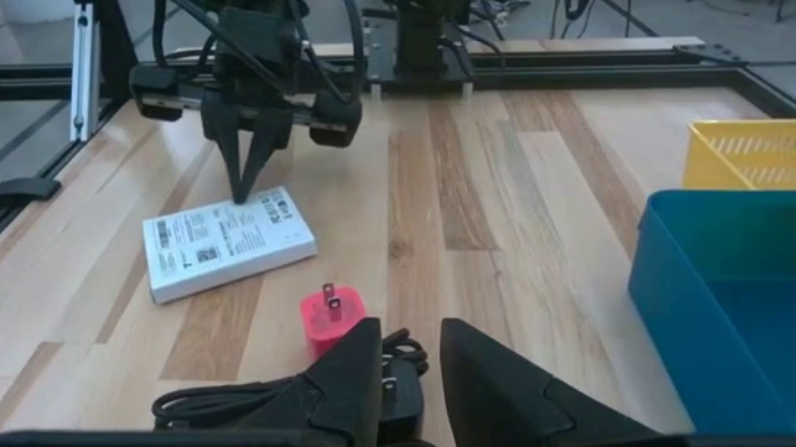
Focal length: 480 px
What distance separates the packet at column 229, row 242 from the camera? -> 35.0 cm
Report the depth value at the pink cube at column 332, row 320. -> 25.9 cm
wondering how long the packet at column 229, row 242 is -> 11.7 cm
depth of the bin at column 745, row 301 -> 30.8 cm
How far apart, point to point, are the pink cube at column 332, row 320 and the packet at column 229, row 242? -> 13.0 cm
